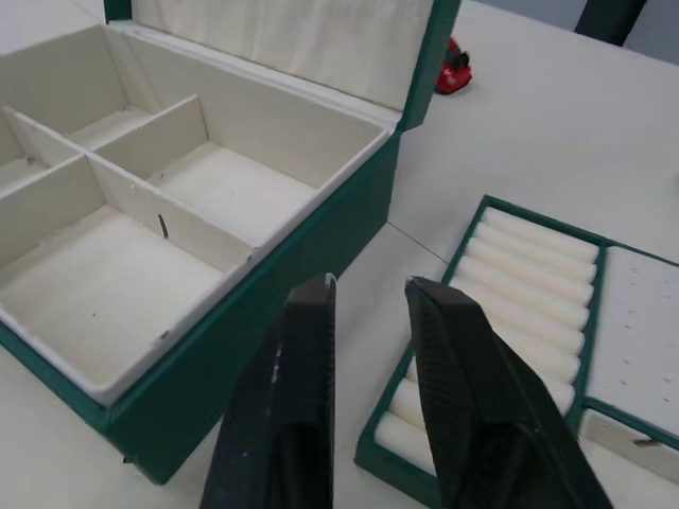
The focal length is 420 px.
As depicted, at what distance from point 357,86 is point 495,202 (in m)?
0.097

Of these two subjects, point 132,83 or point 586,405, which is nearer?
point 586,405

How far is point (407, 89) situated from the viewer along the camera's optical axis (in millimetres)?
203

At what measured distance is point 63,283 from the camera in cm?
19.9

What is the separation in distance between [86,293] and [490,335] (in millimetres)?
191

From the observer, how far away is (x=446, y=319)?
0.238 ft

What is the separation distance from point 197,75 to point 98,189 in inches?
3.47

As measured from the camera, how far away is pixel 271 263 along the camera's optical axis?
150 mm

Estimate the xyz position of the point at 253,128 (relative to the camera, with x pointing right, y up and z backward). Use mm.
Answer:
(-52, 78, -253)

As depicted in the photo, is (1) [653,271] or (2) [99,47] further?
(2) [99,47]

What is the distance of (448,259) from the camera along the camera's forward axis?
0.226 metres

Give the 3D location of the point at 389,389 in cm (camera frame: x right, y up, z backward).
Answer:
(1.9, -4.9, -15.2)

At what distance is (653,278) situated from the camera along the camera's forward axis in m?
0.195

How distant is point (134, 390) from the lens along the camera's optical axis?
0.115 meters

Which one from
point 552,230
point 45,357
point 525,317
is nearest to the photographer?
point 45,357

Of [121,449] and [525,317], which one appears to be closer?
[121,449]

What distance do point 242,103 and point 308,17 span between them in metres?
0.061

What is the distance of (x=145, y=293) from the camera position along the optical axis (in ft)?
0.641

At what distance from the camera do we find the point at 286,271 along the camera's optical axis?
0.162 m

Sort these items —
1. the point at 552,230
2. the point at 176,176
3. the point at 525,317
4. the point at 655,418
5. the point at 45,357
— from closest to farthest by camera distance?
the point at 45,357 < the point at 655,418 < the point at 525,317 < the point at 552,230 < the point at 176,176

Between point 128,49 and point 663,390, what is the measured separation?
0.339m

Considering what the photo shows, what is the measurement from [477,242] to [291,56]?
5.64 inches

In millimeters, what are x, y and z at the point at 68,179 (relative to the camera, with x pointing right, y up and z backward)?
(-139, 40, -211)
